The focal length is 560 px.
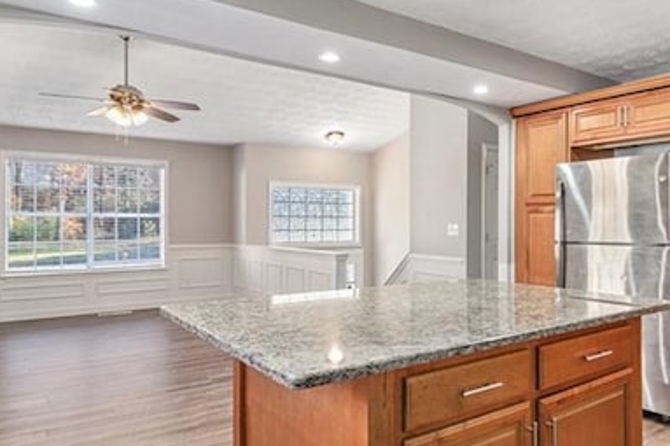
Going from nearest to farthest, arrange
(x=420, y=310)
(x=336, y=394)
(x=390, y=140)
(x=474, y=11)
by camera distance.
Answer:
(x=336, y=394) < (x=420, y=310) < (x=474, y=11) < (x=390, y=140)

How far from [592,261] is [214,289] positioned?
248 inches

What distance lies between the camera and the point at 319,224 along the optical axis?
9225 millimetres

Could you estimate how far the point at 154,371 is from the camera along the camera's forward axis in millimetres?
4748

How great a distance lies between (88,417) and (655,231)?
3692 mm

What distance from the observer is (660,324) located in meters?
3.12

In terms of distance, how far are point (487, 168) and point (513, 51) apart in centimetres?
249

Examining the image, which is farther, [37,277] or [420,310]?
[37,277]

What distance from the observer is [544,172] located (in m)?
4.14

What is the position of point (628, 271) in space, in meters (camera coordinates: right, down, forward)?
(1.86, 0.31, 3.30)

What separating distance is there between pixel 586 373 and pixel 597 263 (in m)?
1.93

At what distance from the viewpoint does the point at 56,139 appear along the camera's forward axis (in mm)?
7782

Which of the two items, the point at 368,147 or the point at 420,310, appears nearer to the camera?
the point at 420,310

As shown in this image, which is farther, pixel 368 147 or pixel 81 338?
pixel 368 147

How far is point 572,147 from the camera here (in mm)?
3949

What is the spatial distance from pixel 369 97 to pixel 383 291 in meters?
4.98

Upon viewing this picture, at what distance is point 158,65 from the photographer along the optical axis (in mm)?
5873

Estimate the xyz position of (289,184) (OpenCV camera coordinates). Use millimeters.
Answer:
(-652, -571, 8756)

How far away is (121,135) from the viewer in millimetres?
8004

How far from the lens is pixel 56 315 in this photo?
768 centimetres

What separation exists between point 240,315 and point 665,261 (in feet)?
8.44

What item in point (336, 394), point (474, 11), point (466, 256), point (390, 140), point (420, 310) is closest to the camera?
point (336, 394)

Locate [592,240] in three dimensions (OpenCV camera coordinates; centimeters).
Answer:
(172, 11, 354)
